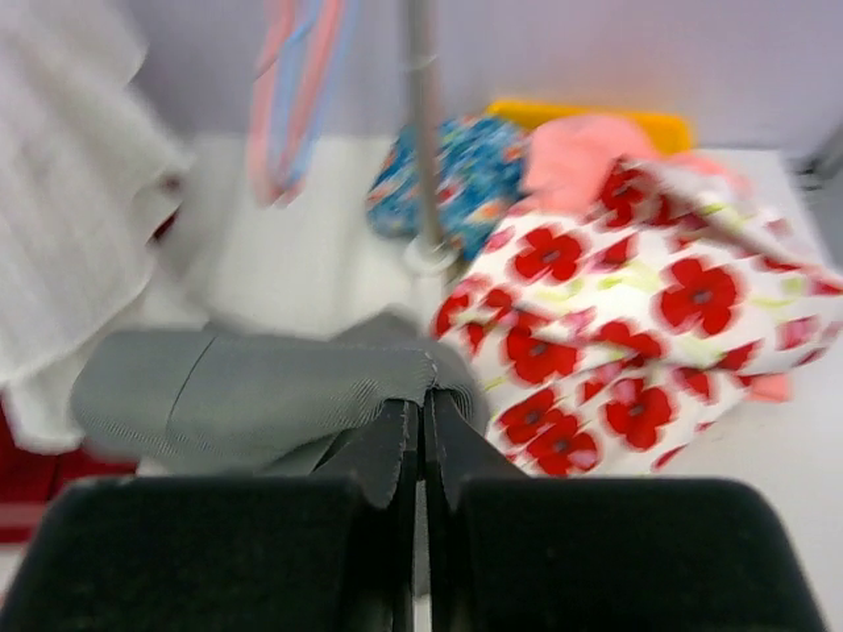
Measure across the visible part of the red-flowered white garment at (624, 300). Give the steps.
Real size: about 21.2 cm
Endpoints: (565, 215), (710, 424)
Apparent size = sqrt((710 - 565)^2 + (424 - 215)^2) = 254 px
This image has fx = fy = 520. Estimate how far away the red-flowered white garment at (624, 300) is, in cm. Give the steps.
Depth = focal length * real size / apparent size = 520 * 21.2 / 254 = 43.4 cm
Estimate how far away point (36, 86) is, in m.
0.313
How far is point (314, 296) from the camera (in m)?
0.571
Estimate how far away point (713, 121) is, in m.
0.660
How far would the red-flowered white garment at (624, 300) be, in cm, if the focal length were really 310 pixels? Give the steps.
Depth = focal length * real size / apparent size = 310 * 21.2 / 254 = 25.9 cm
